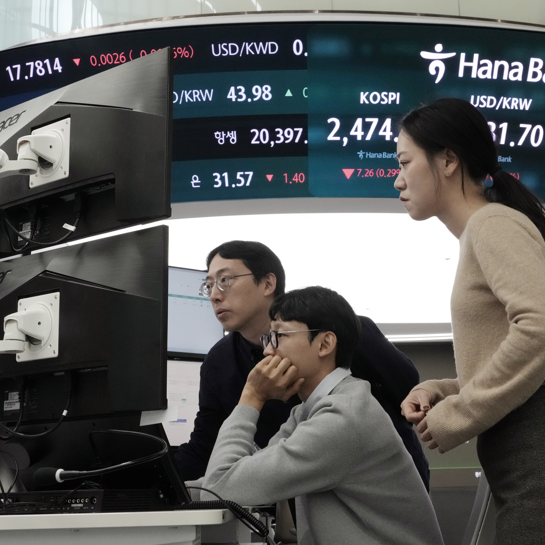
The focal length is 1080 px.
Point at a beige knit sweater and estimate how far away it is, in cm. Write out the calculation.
Pixel: (500, 326)
Endpoints: (478, 434), (525, 216)
Size in the image = √((525 − 478)² + (434 − 216)²) = 223 px
True size ≈ 43.5 cm
Distance = focal length × true size / size in the image = 1080 × 43.5 / 223 = 210.7 cm
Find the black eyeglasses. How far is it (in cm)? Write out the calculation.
Pixel: (275, 337)
Endpoints: (262, 341), (320, 329)
Size in the image = √((320 − 262)² + (341 − 329)²) = 59 px
True size ≈ 14.3 cm
Distance = focal length × true size / size in the image = 1080 × 14.3 / 59 = 261.8 cm
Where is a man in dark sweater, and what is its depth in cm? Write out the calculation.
Pixel: (242, 350)
Endpoints: (205, 287), (426, 461)
Size in the image = √((426 − 205)² + (461 − 287)²) = 281 px
True size ≈ 79.5 cm
Distance = focal length × true size / size in the image = 1080 × 79.5 / 281 = 305.6 cm
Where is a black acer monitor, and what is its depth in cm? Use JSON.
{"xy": [92, 158], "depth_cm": 231.3}
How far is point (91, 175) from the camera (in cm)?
230.8
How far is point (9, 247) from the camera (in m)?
2.515
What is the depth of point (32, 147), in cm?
236.6
